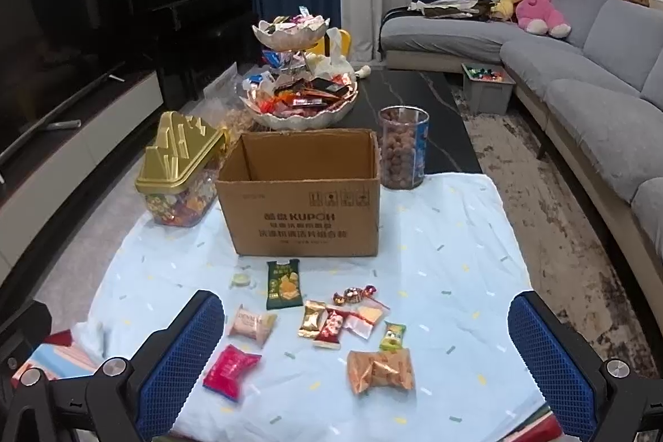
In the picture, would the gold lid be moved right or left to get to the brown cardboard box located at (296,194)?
right
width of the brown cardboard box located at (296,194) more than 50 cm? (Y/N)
N.
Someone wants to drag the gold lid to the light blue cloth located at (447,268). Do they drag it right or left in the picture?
right
